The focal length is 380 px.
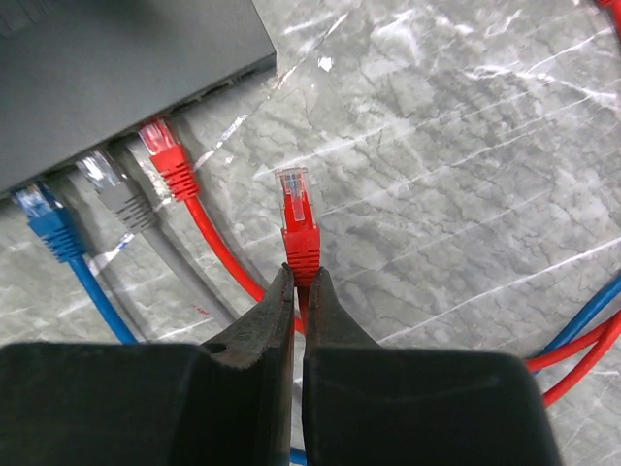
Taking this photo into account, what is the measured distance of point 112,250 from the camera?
0.18m

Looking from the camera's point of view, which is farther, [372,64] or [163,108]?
[372,64]

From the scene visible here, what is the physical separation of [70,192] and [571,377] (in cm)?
28.1

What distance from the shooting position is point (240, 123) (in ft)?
0.56

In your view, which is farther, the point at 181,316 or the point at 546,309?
the point at 546,309

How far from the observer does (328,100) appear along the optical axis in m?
0.17

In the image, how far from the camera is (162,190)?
17.5 centimetres

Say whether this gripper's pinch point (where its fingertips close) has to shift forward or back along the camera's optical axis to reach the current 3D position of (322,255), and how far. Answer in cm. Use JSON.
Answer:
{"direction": "forward", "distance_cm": 4.1}

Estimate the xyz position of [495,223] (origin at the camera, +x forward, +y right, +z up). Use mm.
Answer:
(197, 92, 4)

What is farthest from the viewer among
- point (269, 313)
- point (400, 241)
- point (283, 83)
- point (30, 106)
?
point (400, 241)

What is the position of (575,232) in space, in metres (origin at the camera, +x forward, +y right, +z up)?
(0.204, 0.139, -0.001)

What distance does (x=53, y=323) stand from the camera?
183 millimetres

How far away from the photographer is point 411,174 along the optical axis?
0.19 meters

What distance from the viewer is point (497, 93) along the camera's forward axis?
0.18 meters

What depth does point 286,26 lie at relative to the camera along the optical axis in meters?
0.17

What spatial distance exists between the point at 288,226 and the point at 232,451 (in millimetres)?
88

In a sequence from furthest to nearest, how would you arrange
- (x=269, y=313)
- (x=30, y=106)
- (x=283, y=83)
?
1. (x=283, y=83)
2. (x=30, y=106)
3. (x=269, y=313)

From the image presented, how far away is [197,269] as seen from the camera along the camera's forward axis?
185mm

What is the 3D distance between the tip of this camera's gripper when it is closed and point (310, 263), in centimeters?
1.3

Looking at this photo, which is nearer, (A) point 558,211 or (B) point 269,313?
(B) point 269,313

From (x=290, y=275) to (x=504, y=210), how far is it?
0.411 ft

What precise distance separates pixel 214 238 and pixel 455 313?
0.434 feet

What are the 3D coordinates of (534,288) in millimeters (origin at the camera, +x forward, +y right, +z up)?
(209, 119, -32)

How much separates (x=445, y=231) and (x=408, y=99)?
0.223 feet

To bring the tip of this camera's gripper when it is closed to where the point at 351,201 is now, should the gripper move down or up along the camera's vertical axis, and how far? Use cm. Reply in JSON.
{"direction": "up", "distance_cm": 3.3}

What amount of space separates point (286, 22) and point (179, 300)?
0.452ft

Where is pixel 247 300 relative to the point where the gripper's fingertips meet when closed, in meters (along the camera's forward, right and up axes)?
(0.042, -0.030, -0.016)
